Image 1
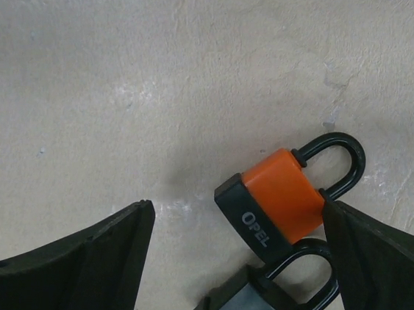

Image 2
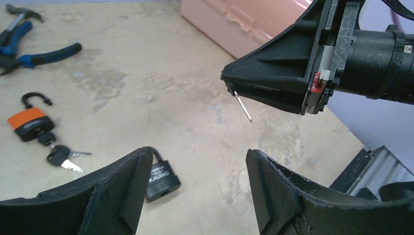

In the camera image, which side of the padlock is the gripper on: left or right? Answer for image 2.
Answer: Right.
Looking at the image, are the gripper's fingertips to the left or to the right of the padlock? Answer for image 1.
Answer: Left.
